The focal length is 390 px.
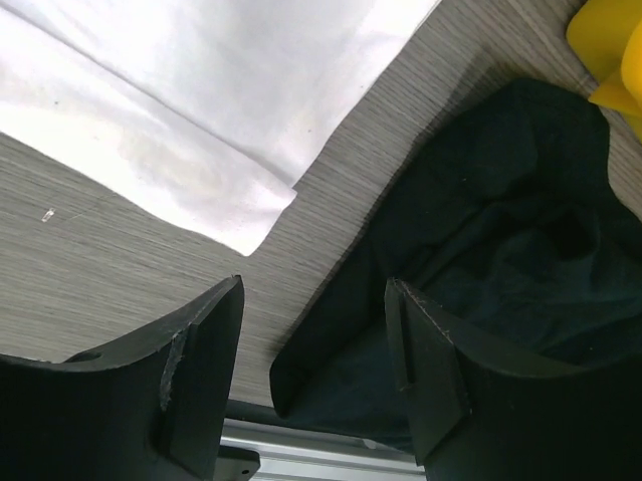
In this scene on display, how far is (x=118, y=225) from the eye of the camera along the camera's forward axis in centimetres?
19.2

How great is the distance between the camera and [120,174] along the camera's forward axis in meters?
0.167

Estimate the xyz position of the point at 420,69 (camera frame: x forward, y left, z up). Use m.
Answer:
(0.183, -0.047, 0.080)

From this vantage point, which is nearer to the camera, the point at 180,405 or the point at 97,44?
the point at 180,405

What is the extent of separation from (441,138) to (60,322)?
0.738ft

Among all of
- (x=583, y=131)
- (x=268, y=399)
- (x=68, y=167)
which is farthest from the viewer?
(x=268, y=399)

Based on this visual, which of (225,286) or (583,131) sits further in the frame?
(583,131)

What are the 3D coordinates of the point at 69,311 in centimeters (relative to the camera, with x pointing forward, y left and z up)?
(21.2, 13.6, -3.9)

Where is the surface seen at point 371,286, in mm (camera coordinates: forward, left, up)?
(226, -29, -27)

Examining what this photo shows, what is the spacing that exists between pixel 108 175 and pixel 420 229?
0.154 m

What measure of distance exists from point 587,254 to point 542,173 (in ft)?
0.195

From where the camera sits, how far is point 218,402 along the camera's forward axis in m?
0.113

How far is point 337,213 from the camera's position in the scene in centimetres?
21.6

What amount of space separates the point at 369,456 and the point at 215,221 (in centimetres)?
30.7

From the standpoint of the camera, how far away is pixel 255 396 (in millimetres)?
286

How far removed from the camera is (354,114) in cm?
18.8

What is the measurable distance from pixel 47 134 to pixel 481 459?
0.178 meters

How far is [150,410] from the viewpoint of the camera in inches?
2.74

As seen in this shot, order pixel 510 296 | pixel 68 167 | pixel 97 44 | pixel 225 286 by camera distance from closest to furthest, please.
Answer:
pixel 225 286 → pixel 97 44 → pixel 68 167 → pixel 510 296

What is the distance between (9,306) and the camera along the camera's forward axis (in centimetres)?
20.2

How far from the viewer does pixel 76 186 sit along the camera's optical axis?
0.177 metres

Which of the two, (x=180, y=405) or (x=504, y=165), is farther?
(x=504, y=165)

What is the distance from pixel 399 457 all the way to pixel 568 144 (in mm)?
338
